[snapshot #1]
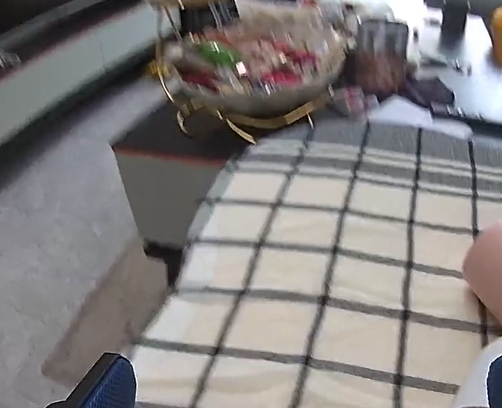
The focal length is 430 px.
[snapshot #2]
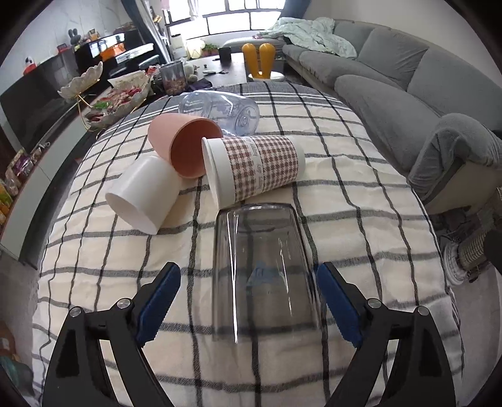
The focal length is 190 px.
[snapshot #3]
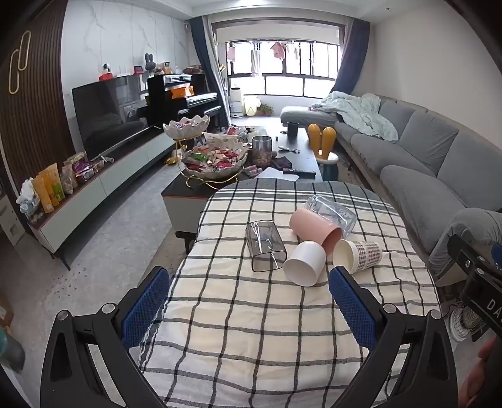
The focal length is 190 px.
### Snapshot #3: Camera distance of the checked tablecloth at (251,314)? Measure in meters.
about 0.293 m

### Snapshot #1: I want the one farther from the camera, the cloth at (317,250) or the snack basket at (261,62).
the snack basket

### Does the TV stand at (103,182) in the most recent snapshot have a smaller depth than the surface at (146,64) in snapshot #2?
yes

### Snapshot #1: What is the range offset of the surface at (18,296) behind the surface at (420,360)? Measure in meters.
about 0.747 m

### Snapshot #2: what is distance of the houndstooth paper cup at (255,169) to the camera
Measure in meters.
about 0.163 m

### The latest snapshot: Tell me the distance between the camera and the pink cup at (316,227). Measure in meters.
about 0.369 m

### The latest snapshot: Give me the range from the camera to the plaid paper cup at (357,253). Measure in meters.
about 0.306 m

